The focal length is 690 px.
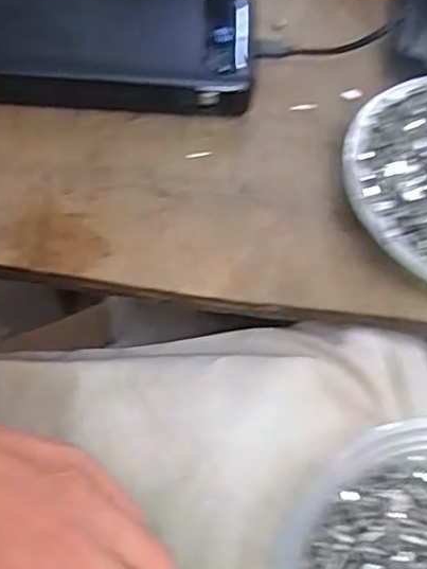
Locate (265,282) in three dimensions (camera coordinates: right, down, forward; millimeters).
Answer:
(23, -2, 315)

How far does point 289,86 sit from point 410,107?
0.220 feet

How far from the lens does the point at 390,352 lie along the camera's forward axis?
34.4 centimetres

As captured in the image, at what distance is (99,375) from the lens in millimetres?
324

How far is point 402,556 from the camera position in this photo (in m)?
0.258

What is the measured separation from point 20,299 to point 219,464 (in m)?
0.245

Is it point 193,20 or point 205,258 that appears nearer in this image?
point 205,258

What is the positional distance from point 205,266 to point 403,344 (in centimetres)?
10.9

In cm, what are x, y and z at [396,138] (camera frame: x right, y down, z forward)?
(8.6, -7.0, 32.4)

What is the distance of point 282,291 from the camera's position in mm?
314

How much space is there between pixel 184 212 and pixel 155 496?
126 mm

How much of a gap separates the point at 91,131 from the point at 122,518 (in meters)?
0.183

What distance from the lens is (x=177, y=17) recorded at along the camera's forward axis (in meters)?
0.352

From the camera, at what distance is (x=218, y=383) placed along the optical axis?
32.6 centimetres

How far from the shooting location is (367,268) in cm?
32.7

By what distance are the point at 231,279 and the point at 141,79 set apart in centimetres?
10.7

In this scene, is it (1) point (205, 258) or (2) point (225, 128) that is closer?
(1) point (205, 258)

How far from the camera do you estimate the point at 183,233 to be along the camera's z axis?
1.056 ft

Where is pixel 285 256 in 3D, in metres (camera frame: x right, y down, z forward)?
(0.033, -0.014, 0.322)

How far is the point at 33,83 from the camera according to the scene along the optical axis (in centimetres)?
33.0
